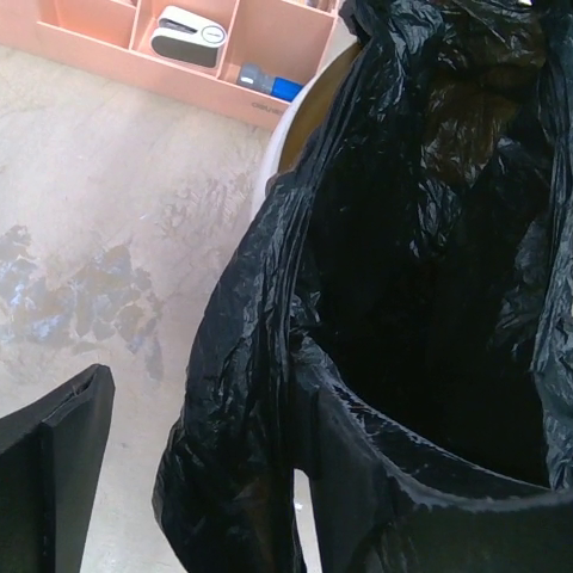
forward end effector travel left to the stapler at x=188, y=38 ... 38 cm
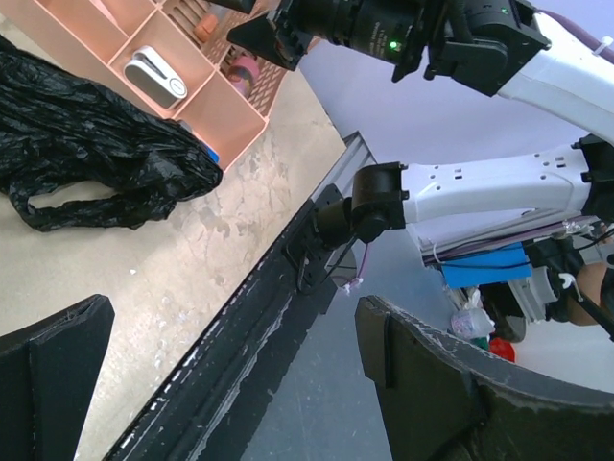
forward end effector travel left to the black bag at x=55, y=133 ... 19 cm
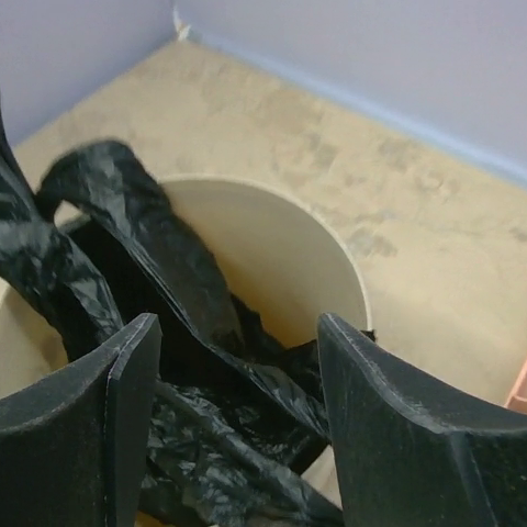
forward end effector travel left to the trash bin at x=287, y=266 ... 14 cm
